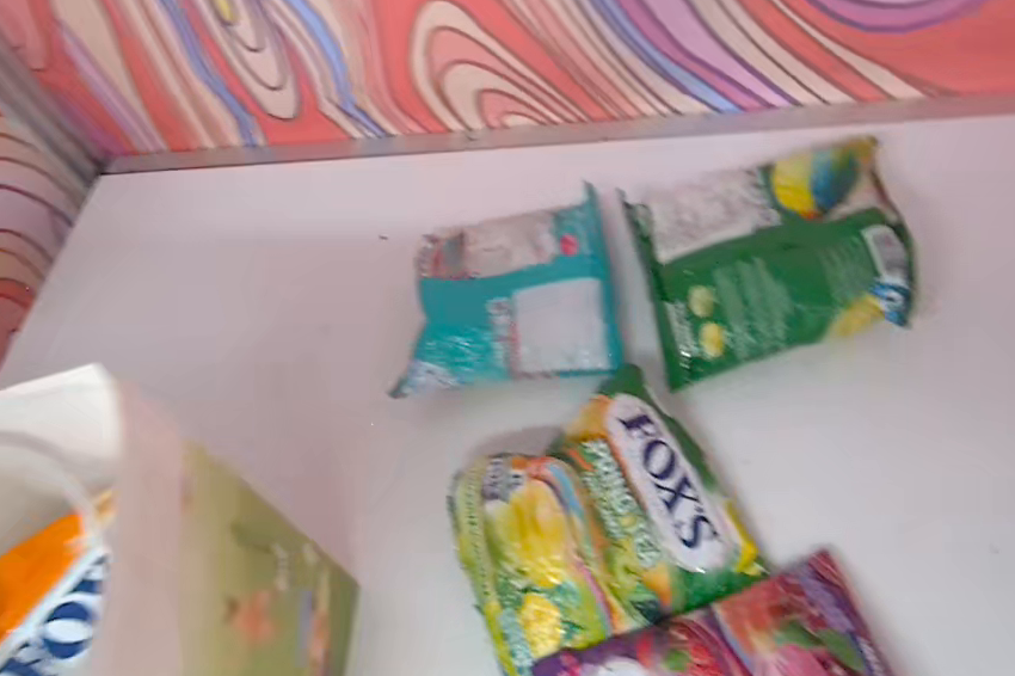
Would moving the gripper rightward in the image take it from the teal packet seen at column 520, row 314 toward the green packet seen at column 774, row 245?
yes
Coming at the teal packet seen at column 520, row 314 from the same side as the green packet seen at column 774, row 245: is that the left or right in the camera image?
right
